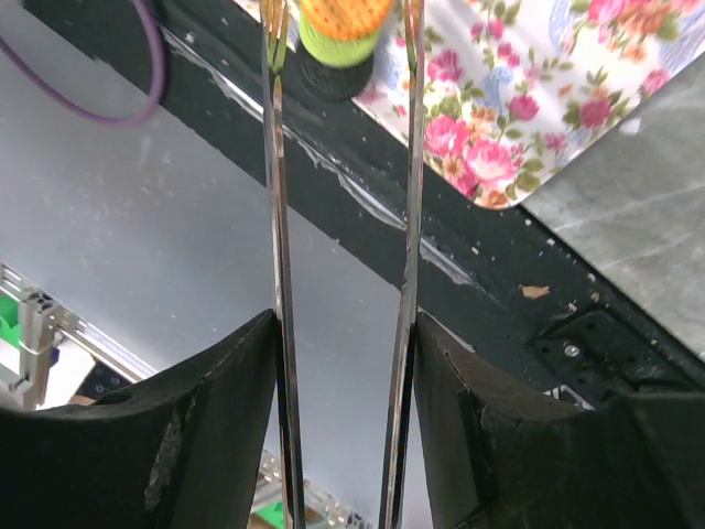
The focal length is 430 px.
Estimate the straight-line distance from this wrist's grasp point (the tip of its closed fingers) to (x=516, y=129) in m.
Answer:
0.17

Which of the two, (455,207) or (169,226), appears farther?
(169,226)

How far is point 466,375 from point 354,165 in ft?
0.78

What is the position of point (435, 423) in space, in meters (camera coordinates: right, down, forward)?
(0.017, 0.036, 0.097)

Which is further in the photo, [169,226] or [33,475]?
[169,226]

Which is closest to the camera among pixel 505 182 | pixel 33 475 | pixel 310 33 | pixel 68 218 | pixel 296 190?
pixel 33 475

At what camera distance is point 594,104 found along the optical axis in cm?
23.1

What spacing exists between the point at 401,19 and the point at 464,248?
0.506 ft

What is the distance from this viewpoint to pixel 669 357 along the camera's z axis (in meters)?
0.30

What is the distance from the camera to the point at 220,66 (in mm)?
294

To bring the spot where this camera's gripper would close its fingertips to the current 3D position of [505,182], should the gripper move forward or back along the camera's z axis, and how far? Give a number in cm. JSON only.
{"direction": "forward", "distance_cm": 12.2}

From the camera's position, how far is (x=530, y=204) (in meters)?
0.28

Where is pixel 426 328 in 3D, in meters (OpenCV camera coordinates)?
(0.019, 0.019, 0.121)

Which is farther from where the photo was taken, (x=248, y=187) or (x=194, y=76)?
(x=248, y=187)

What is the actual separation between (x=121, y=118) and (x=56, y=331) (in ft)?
1.43

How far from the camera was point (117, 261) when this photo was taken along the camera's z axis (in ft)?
1.54

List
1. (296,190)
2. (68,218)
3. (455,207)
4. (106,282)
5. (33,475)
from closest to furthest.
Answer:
(33,475), (455,207), (296,190), (68,218), (106,282)

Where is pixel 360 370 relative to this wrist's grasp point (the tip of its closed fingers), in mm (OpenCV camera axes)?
(5, 89, 281)

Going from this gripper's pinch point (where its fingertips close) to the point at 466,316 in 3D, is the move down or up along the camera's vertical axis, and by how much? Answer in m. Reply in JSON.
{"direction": "down", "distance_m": 0.025}

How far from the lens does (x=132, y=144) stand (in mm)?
363

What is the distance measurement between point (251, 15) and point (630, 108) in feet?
0.74

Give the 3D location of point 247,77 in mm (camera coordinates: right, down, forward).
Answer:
(-77, -126, 293)

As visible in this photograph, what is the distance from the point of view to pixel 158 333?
528 mm

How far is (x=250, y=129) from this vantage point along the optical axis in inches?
12.34

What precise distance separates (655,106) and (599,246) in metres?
0.09

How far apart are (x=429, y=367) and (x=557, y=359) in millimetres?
274

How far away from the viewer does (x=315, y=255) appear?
363 millimetres
